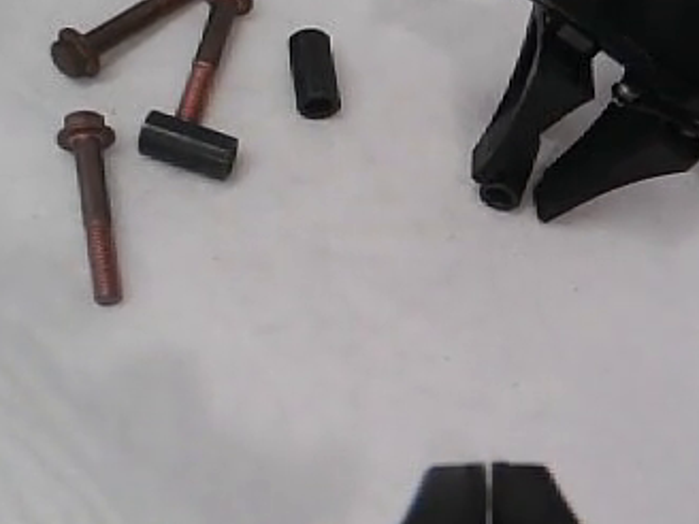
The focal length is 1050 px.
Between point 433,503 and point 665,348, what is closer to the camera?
point 433,503

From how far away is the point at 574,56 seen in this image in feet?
1.183

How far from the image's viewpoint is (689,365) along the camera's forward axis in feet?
1.358

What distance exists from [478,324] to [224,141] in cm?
12.0

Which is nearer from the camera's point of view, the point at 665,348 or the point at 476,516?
the point at 476,516

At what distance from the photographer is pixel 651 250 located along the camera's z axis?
43.7cm

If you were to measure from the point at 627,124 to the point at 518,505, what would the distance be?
29.6 cm

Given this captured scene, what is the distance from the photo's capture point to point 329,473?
1.226ft

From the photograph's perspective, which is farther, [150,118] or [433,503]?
[150,118]

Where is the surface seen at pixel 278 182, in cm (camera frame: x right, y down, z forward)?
(-2.8, -3.2, 42.5)

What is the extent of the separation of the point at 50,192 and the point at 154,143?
1.63 inches

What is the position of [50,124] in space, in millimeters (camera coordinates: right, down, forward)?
(-113, -52, 421)

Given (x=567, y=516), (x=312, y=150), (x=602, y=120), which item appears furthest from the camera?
(x=312, y=150)

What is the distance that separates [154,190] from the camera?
415 mm

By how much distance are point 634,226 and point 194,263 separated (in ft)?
0.601

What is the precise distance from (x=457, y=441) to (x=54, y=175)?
7.09 inches

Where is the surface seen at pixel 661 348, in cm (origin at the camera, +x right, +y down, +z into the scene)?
(12.6, 3.5, 41.6)

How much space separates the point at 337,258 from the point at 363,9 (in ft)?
0.413

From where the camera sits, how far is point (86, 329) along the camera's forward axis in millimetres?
386

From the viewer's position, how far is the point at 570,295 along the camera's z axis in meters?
0.421

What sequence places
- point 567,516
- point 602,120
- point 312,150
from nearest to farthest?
point 567,516 < point 602,120 < point 312,150

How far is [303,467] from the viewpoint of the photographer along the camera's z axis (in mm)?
374

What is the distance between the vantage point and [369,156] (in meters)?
0.437
